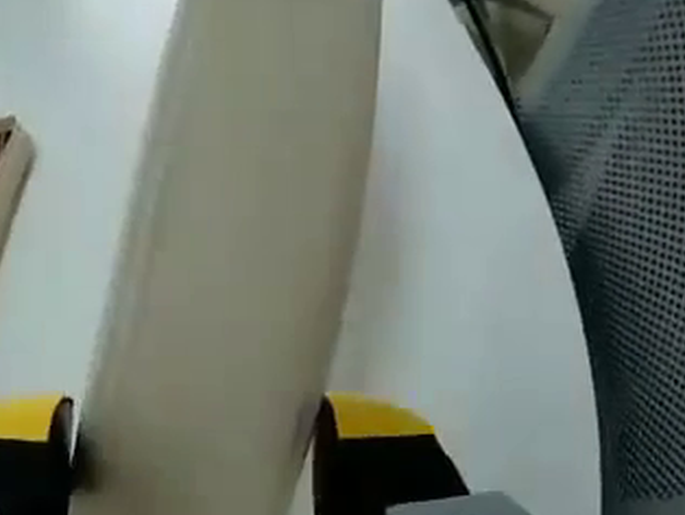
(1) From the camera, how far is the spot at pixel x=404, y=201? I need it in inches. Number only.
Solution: 8.0
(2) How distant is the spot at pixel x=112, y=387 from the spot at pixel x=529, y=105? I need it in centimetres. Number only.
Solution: 21.8
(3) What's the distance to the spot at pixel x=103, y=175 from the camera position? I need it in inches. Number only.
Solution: 9.0
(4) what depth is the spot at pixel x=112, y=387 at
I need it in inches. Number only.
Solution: 3.4
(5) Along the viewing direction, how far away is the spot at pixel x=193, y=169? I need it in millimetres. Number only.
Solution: 92
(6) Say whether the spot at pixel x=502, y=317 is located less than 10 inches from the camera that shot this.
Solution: Yes
